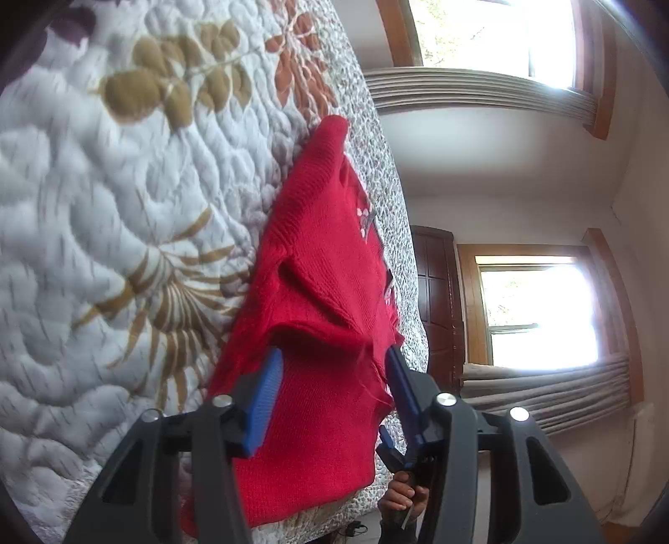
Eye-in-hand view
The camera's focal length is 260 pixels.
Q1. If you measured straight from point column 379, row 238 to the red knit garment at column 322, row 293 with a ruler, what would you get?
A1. 22.4 cm

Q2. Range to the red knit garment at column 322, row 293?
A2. 20.7 cm

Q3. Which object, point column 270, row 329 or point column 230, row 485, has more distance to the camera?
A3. point column 270, row 329

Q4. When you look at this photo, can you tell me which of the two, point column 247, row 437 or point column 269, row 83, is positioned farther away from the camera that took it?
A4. point column 269, row 83

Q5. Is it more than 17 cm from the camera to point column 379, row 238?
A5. yes

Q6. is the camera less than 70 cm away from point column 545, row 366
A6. no

